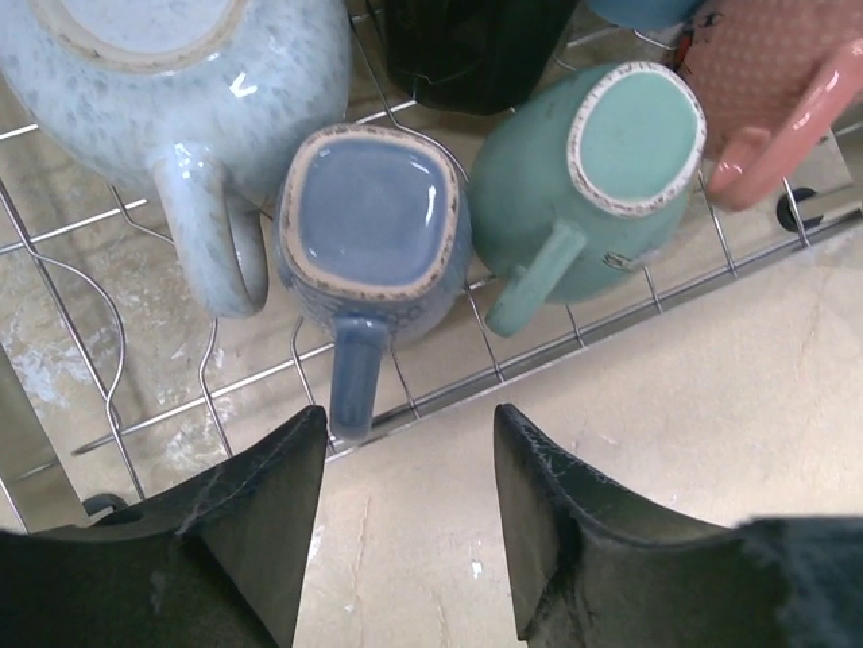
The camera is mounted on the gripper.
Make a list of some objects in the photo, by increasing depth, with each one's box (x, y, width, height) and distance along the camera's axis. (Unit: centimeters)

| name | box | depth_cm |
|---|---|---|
| light blue speckled mug | [274, 126, 198, 314] | 12.8 |
| light blue speckled mug | [0, 0, 351, 317] | 13.1 |
| green mug | [468, 62, 239, 274] | 16.2 |
| pink mug | [676, 0, 187, 211] | 17.0 |
| black cup | [384, 0, 196, 115] | 18.2 |
| metal wire dish rack | [0, 1, 859, 528] | 26.4 |

